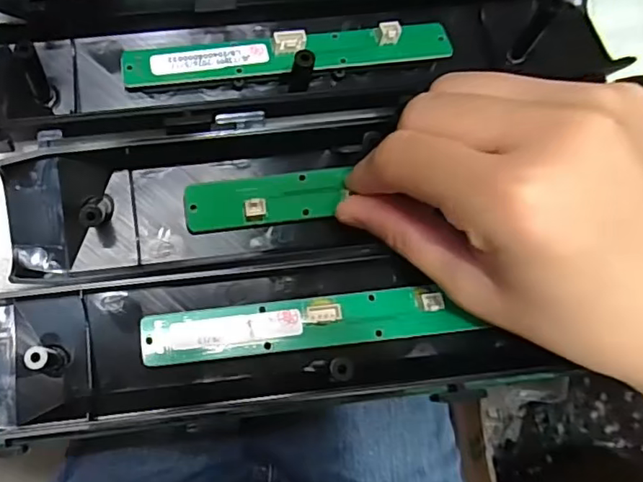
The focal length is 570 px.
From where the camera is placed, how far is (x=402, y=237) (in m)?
0.212

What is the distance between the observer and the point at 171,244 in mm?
221

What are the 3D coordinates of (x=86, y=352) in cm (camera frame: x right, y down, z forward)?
(-9.0, 4.3, 20.5)

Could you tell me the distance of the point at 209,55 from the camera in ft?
0.748

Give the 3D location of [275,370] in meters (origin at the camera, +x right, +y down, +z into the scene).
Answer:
(-0.020, 0.051, 0.229)

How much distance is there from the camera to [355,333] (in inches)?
9.07

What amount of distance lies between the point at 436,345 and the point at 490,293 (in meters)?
0.062

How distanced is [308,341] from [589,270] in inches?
3.97

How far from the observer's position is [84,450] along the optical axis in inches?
15.98

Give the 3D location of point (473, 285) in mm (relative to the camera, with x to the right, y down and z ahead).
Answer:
(46, 14, 197)

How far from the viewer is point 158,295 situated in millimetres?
220

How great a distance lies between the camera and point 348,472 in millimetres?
418

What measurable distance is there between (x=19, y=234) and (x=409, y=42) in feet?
0.592

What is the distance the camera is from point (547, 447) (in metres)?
0.991

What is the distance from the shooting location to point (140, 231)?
0.218 m

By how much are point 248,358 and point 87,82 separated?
0.437ft

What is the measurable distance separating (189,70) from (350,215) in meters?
0.088
